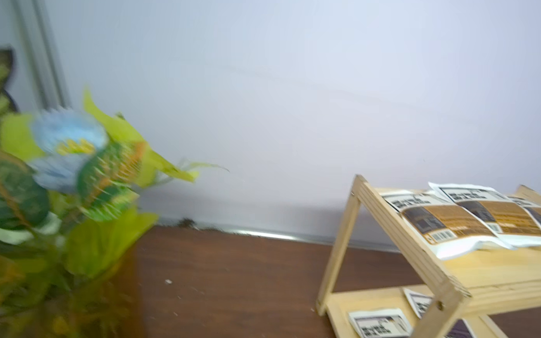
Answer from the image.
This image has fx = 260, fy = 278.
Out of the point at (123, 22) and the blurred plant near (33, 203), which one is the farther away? Of the point at (123, 22) and the blurred plant near (33, 203), the camera is farther from the point at (123, 22).
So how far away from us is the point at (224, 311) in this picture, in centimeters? Along the camera's viewing axis, the point at (224, 311) is 38.1 centimeters out.
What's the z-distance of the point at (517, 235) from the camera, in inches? The distance from the camera to the point at (517, 235) is 8.9 inches.
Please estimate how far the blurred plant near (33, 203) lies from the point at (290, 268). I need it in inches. The Euclidean distance from the blurred plant near (33, 203) to the point at (290, 268) measures 14.1 inches.
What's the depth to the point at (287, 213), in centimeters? Looking through the camera, the point at (287, 213) is about 58.0 centimeters away.
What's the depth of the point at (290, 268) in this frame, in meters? The distance from the camera to the point at (290, 268) is 0.463 meters.
